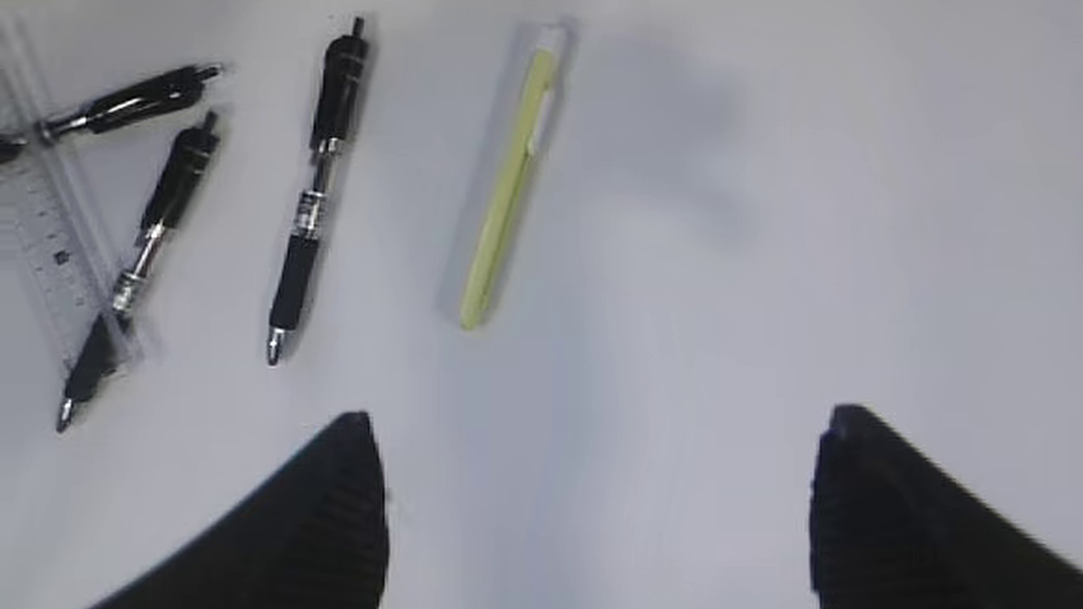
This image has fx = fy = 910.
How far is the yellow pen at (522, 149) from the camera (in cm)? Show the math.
True span ≈ 12.8 cm
Edges: (470, 330), (558, 25)
Span in pixels = √((558 - 470)² + (330 - 25)²) = 317 px
Depth = focal length × true span / span in pixels = 910 × 12.8 / 317 = 36.7 cm
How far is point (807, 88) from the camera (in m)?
0.369
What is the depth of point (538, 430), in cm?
37.2
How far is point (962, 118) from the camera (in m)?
0.363
